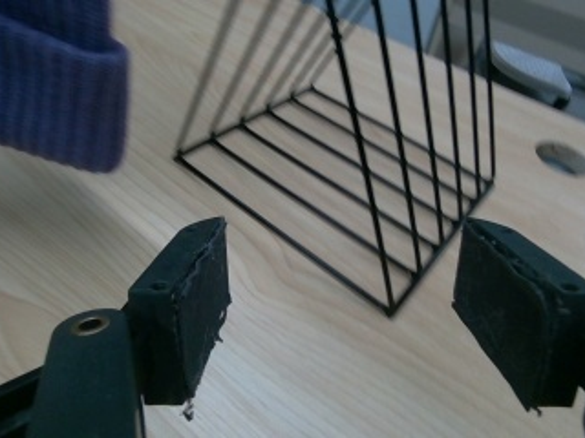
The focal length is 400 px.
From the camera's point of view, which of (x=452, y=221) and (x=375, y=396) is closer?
(x=375, y=396)

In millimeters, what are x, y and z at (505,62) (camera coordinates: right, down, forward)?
(877, -644, 1591)

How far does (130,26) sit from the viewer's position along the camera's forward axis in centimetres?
44.1

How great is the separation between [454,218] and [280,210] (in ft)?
0.409

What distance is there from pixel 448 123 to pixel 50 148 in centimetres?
31.8

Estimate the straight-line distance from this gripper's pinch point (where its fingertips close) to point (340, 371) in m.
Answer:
0.114

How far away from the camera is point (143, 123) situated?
1.066ft

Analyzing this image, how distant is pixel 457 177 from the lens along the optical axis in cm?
28.3

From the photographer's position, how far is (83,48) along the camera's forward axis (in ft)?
0.600

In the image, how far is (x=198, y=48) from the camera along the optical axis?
42.1cm

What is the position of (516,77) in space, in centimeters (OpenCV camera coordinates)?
(92.4, -58.5, 159.2)

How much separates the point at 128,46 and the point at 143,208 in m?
0.235

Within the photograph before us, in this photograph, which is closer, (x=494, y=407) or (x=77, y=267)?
(x=494, y=407)

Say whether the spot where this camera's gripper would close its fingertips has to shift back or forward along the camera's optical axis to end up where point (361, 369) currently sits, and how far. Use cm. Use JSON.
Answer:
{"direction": "forward", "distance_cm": 9.0}

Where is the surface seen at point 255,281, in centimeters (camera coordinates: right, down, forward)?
(-2.2, 3.7, 23.2)

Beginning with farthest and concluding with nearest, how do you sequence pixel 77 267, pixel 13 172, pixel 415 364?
1. pixel 13 172
2. pixel 77 267
3. pixel 415 364

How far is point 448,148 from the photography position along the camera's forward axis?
1.108ft

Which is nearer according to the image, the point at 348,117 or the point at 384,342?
the point at 384,342

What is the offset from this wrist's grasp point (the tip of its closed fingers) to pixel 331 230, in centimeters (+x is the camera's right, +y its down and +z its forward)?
(1.3, 0.1, 15.2)

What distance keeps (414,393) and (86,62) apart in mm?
222

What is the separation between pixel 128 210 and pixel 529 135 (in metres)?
0.352

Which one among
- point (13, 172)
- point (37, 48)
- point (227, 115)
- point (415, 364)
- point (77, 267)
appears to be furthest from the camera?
point (227, 115)

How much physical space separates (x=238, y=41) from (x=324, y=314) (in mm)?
342

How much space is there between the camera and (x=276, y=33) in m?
0.463

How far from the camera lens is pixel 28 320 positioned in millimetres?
206

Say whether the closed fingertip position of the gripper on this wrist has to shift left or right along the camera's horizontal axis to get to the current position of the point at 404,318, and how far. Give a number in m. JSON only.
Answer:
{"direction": "right", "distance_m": 0.051}

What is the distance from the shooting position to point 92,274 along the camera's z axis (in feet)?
0.746
